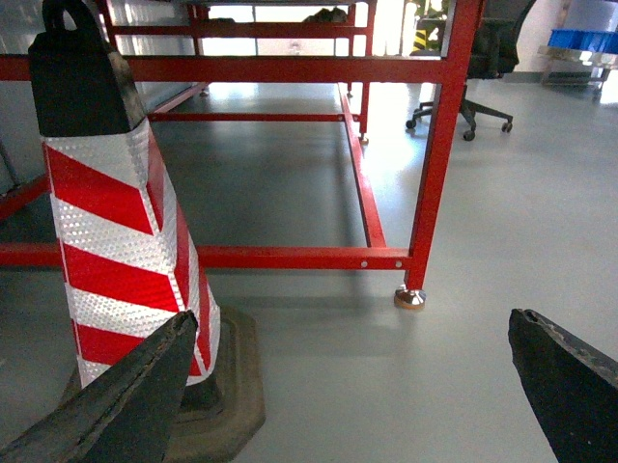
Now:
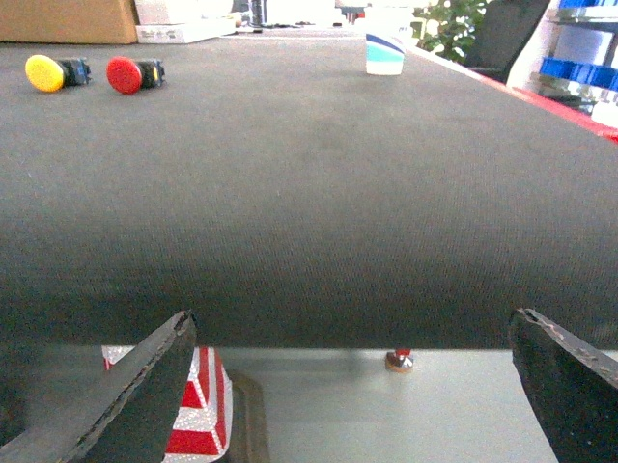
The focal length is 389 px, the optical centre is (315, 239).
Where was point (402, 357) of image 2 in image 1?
[412, 292]
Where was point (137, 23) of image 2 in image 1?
out of view
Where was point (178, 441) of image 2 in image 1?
hidden
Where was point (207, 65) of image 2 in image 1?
out of view
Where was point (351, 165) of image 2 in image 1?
out of view
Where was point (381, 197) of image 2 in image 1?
out of view
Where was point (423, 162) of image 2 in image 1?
out of view
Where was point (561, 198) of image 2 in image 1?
out of view
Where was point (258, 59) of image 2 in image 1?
out of view
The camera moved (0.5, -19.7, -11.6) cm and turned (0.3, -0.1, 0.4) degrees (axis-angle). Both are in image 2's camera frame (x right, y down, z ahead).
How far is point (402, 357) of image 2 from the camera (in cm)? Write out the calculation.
In image 1: (412, 292)
Lens distortion: small
Corrected for the turn = (412, 292) rotated by (-0.3, 0.1, -0.4) degrees = (413, 293)
Shift in y = 293 − 357 = -64 px
Pixels from centre = 293 − 239 = 54 px
Depth = (focal length × move down − pixels from centre × move ahead) ÷ shift = (389 × (-19.7) − 54 × (-11.6)) ÷ (-64) = (-7663.3 − (-626.4)) ÷ (-64) = -7036.9 ÷ (-64) = 110.0 cm
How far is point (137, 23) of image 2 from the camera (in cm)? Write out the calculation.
In image 1: out of view, so can't triangulate
Estimated depth ≈ 108.3 cm
